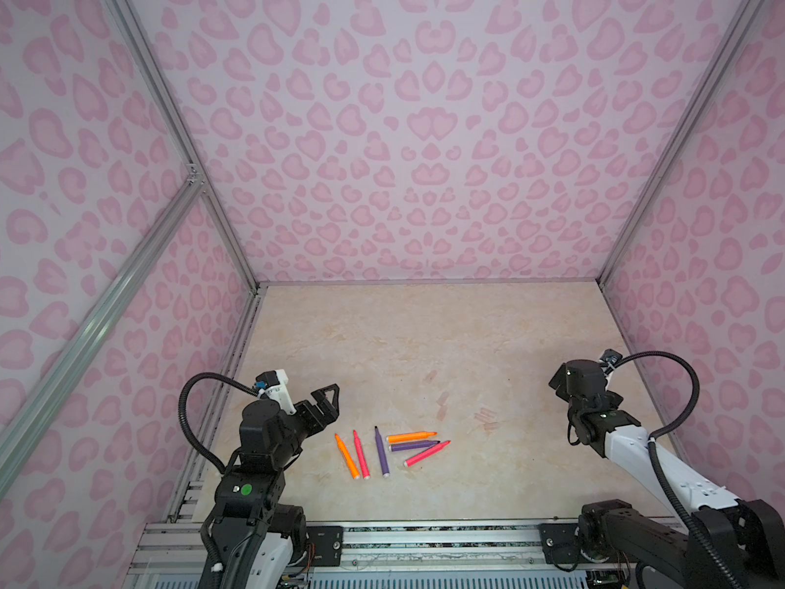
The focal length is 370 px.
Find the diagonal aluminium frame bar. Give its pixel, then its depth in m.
(56, 386), 0.548 m
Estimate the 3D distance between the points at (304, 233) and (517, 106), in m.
0.67
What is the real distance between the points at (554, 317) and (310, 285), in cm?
79.8
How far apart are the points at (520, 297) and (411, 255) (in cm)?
37.9
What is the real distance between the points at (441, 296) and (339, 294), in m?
0.34
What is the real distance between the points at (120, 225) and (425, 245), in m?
0.76
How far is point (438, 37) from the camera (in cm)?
76.2
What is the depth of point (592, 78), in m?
0.82
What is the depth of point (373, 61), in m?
0.79
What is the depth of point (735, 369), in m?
0.79
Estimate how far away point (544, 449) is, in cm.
88.0
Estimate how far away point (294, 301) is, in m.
1.19
